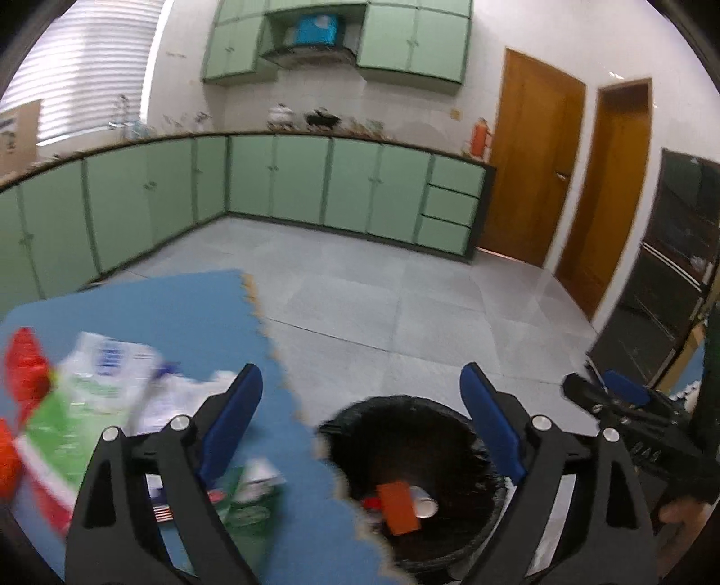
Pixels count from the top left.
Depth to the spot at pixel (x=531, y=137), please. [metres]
1.865 m
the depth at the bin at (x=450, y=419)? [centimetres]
47.3 cm
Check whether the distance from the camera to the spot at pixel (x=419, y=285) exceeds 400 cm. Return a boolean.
False
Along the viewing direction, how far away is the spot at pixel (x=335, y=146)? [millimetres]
1816 mm
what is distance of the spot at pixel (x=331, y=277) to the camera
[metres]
1.536 m
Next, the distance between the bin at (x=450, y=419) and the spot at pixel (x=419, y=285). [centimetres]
118.1 cm
